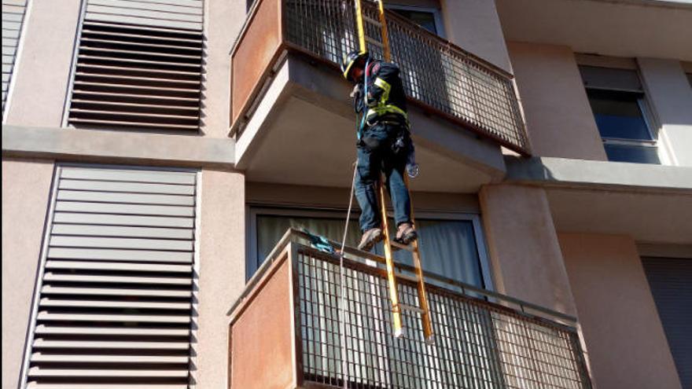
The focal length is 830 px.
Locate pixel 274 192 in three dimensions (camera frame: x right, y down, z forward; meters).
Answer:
(-0.79, -0.02, 9.16)

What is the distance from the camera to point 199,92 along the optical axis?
9375 millimetres

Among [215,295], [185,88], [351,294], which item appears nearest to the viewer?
[351,294]

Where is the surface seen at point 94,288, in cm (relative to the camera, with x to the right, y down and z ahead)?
(-235, 87, 775)

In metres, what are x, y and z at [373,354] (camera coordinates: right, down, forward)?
(0.22, 1.23, 6.41)

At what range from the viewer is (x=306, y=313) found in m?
6.19

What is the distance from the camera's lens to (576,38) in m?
12.7

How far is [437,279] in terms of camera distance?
748 centimetres

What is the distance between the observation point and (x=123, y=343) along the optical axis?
7457 millimetres

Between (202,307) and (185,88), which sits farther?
(185,88)

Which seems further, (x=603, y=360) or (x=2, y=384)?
(x=603, y=360)

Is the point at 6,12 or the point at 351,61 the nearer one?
the point at 351,61

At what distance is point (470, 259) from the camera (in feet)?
30.6

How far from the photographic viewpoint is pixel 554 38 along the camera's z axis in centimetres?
1260

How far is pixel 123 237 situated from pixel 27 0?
11.6ft

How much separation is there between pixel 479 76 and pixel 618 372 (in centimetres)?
389

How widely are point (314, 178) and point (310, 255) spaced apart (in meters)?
2.83

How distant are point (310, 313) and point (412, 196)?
11.9 feet

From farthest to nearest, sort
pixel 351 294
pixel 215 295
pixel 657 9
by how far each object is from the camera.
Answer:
pixel 657 9, pixel 215 295, pixel 351 294

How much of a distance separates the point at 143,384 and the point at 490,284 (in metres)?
3.88

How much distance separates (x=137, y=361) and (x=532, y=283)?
4.21m

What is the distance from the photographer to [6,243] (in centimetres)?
785

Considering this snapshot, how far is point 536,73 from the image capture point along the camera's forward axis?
12227 millimetres
